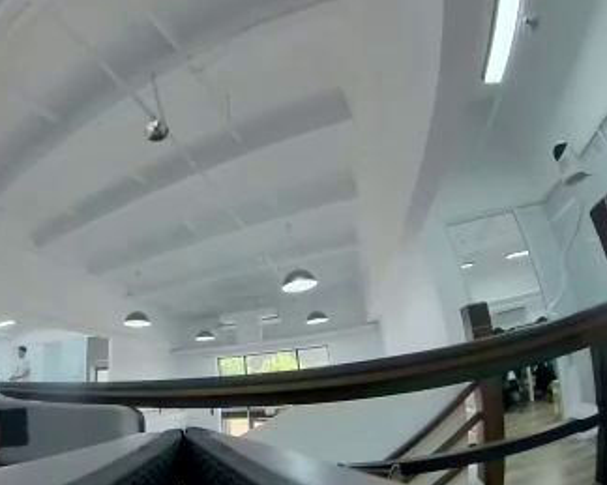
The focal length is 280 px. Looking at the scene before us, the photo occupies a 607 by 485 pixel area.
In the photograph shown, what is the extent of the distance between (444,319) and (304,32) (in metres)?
3.12

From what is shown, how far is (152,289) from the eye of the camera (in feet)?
18.35

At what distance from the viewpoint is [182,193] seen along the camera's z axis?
155.78 inches

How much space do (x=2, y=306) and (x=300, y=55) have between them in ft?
19.64

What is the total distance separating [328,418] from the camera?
1951 millimetres

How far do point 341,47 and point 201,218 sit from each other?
320.6 cm

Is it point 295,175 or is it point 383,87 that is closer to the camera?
point 383,87

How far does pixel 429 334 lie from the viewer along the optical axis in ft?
11.68

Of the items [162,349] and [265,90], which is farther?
[162,349]

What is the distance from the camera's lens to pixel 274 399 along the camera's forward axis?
0.58 m

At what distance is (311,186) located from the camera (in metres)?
4.72

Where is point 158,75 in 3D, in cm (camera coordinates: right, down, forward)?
(-126.0, -169.2, 235.4)

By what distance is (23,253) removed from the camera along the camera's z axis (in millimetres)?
3505

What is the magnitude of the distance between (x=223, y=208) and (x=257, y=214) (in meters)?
0.59

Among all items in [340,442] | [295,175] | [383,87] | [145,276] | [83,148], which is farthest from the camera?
[145,276]

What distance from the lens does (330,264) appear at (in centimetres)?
665.4

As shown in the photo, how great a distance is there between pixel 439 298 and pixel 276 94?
2828mm

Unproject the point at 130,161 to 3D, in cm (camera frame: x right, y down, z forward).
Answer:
(-215.5, -114.3, 318.8)

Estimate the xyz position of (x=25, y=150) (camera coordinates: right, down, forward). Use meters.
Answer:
(-3.122, -1.282, 2.238)

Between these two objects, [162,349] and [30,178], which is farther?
[162,349]

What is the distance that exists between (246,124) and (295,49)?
3.494ft

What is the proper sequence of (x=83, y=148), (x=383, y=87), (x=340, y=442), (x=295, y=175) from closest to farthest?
(x=340, y=442) < (x=383, y=87) < (x=83, y=148) < (x=295, y=175)

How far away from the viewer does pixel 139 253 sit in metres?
4.74
